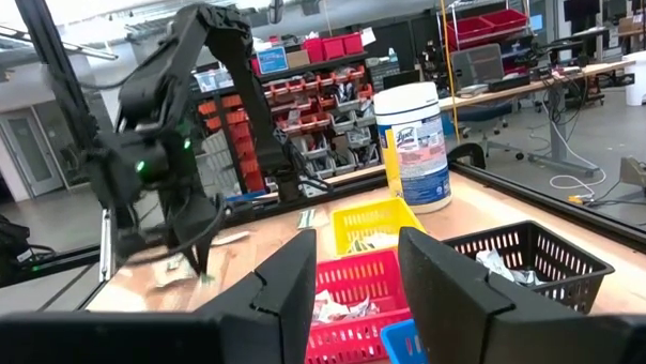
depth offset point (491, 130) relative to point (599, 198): 1.66m.
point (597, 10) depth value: 4.06m.
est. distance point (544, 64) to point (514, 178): 0.93m.
